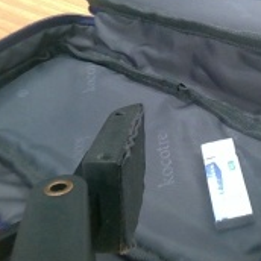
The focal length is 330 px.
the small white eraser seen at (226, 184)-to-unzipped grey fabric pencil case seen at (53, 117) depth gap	6.7 cm
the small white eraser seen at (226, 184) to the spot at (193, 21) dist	10.1 cm
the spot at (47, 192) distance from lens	7.0 cm
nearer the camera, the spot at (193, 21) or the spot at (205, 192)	the spot at (205, 192)
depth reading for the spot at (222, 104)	19.4 cm
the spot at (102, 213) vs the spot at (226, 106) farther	the spot at (226, 106)
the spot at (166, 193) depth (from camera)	16.9 cm
